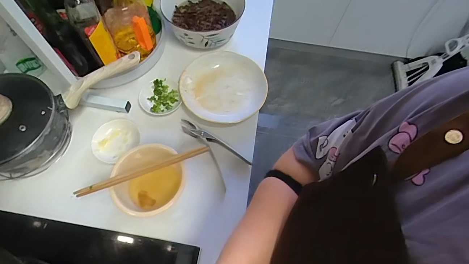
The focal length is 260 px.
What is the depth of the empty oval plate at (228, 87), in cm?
62.0
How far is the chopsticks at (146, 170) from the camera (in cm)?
46.8
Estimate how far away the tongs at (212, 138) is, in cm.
54.8
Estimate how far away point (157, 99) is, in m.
0.594
